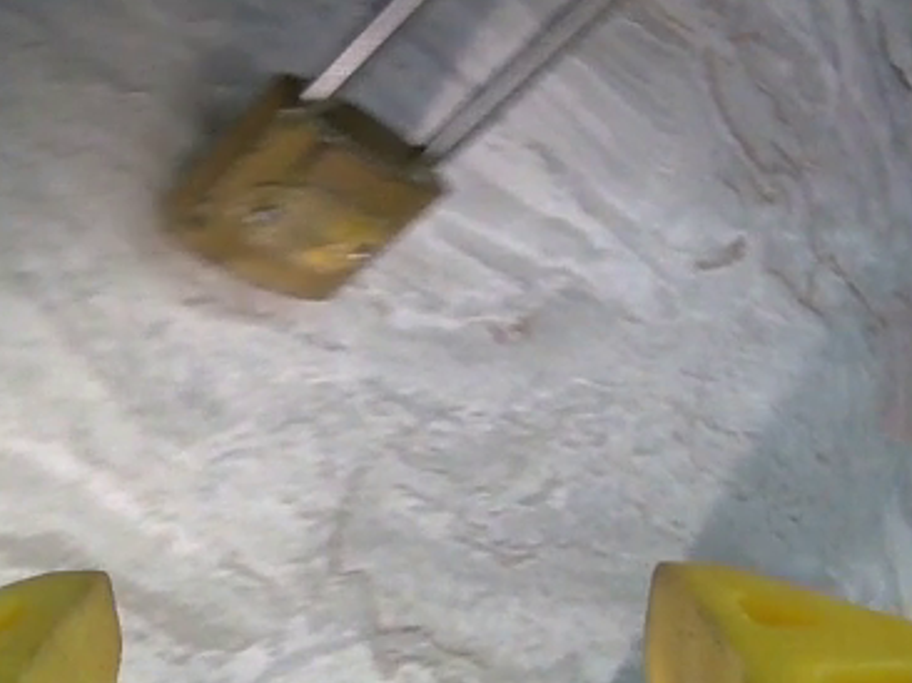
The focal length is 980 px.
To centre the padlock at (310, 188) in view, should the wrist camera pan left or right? Left
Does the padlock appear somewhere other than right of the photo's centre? Yes
